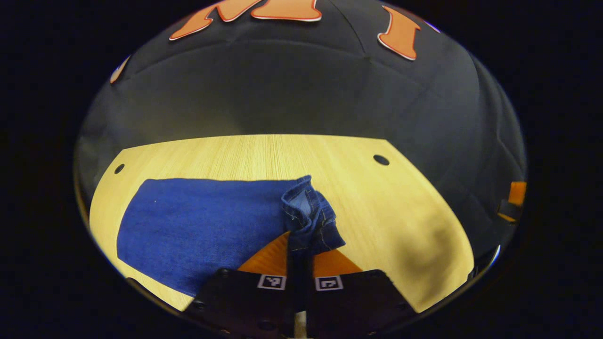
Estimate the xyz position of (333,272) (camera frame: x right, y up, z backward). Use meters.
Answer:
(0.023, -0.080, -0.082)

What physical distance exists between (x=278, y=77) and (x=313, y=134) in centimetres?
25.8

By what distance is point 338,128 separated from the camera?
502 millimetres

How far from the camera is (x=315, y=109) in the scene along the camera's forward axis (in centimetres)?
42.9

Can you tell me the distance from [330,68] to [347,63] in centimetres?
5.2

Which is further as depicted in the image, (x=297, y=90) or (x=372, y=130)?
(x=372, y=130)

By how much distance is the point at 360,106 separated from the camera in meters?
0.420

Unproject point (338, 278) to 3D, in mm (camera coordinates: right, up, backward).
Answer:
(23, -74, -69)

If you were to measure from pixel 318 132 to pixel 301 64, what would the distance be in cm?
27.4

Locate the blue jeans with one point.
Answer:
(207, 221)

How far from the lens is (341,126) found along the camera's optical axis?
49.4cm

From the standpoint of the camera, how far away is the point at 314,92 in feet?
1.225

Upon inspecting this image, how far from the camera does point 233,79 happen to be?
0.986 feet

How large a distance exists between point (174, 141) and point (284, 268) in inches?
24.19

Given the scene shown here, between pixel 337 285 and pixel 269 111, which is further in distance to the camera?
pixel 269 111

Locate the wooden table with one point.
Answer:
(386, 212)

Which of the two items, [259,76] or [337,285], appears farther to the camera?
[259,76]

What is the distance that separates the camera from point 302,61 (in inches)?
11.16

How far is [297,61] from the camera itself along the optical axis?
0.923ft
